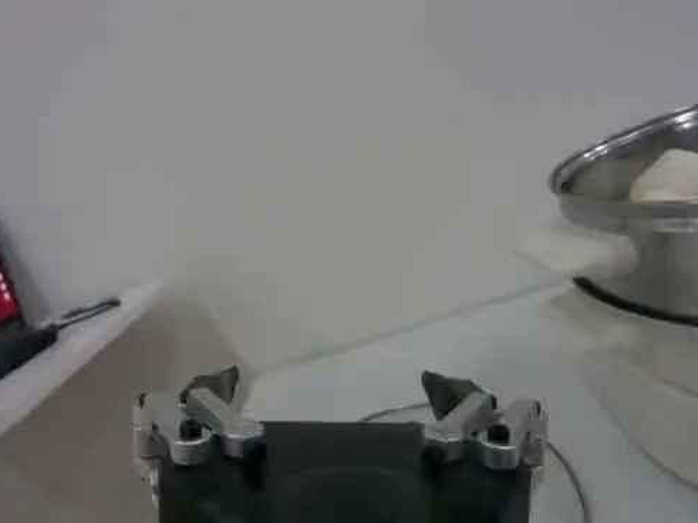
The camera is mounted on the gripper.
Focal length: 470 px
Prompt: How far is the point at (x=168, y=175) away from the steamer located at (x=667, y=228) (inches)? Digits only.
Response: 24.2

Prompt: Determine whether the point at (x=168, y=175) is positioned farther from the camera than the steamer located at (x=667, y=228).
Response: Yes.

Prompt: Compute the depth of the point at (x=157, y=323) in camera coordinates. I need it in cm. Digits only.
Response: 75.8

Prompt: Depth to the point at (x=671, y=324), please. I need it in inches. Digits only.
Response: 11.4

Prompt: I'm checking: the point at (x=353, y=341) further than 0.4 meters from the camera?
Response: Yes.

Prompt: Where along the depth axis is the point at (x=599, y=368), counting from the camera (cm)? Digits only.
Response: 50.5

